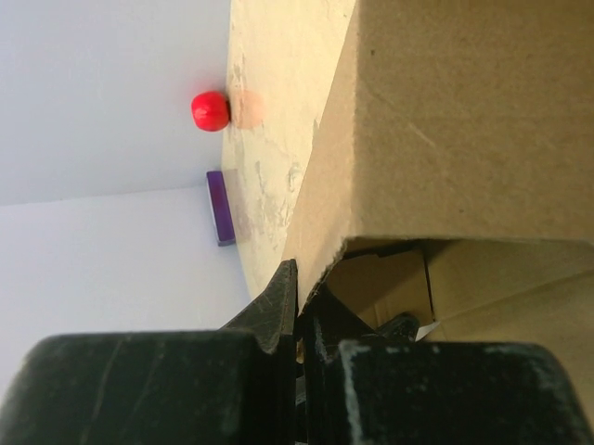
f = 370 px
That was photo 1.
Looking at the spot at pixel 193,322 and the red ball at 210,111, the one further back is the spot at pixel 193,322.
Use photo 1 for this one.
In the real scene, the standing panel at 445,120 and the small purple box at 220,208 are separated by 87 centimetres, point to point.
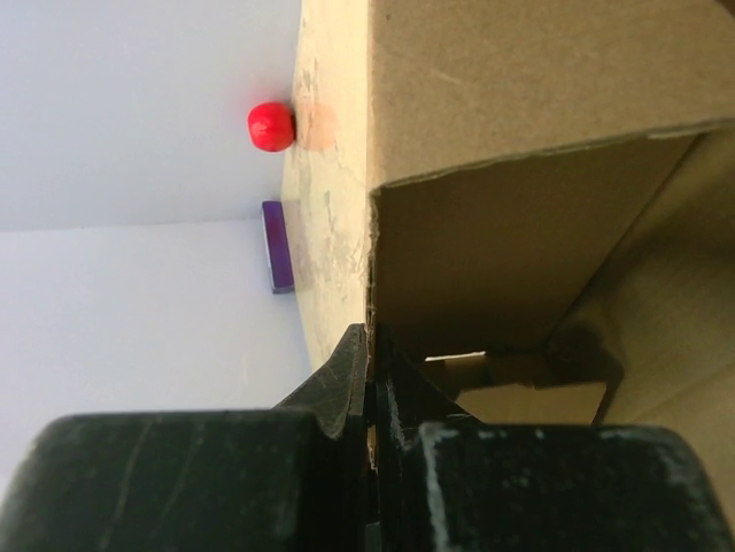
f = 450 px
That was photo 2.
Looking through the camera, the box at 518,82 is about 9 centimetres away.
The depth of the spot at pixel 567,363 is 22 centimetres.
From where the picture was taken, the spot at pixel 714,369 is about 16 centimetres away.
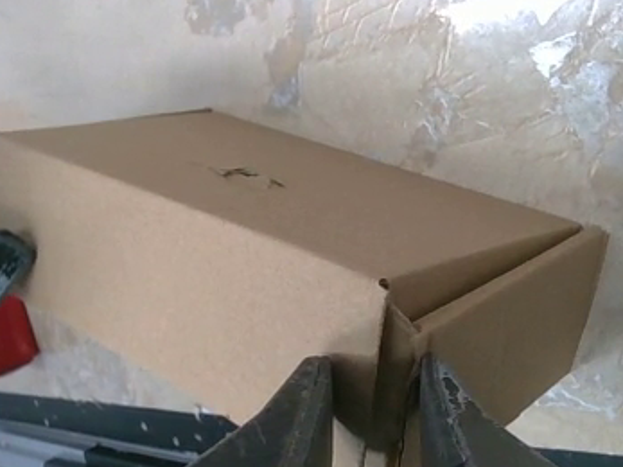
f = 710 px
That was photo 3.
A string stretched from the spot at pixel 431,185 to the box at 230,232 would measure 8 centimetres.
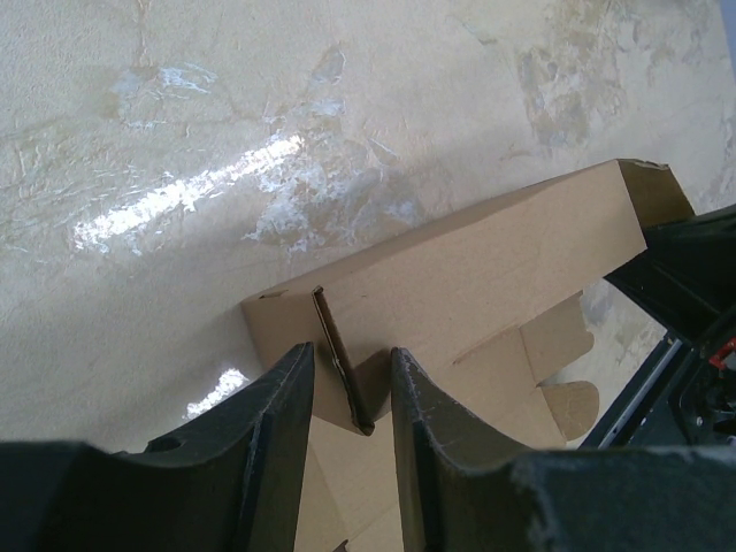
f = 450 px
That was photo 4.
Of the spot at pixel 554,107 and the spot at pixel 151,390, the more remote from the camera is the spot at pixel 554,107.
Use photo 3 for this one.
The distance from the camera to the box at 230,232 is 17 centimetres.
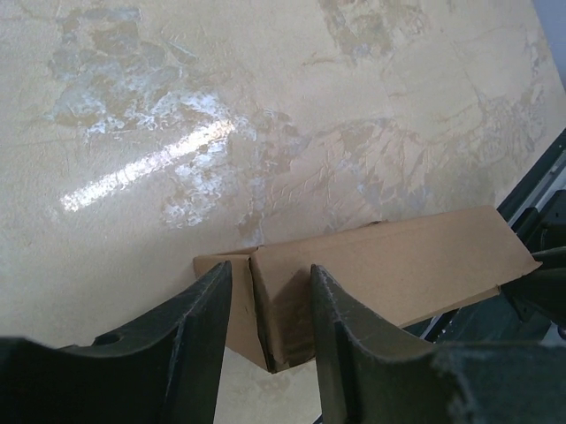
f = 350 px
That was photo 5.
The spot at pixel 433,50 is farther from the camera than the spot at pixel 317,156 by 9 centimetres.
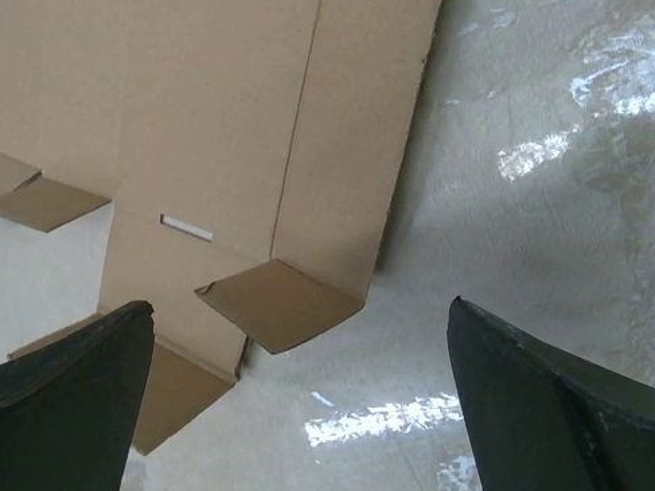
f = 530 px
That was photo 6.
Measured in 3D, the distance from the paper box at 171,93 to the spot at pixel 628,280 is 18 centimetres.
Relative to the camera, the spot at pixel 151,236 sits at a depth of 24 centimetres.
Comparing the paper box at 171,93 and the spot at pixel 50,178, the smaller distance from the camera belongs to the paper box at 171,93.
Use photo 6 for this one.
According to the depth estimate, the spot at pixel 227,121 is 21 centimetres from the camera.
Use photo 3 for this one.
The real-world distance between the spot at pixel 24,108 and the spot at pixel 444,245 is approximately 36 centimetres.
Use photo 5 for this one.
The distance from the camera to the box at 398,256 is 18 centimetres.
